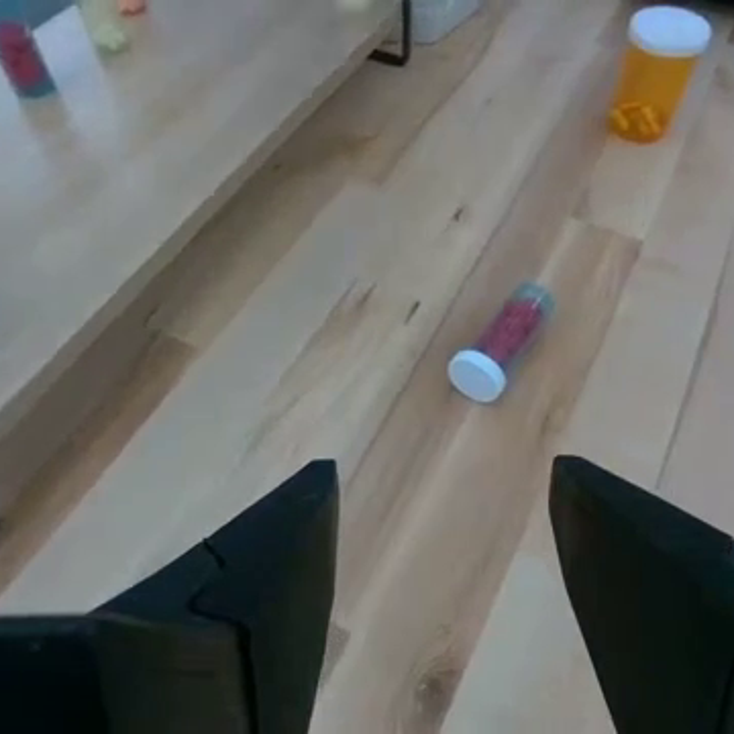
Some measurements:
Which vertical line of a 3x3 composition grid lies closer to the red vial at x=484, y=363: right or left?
Right
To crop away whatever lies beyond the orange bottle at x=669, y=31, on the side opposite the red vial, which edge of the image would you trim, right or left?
Right
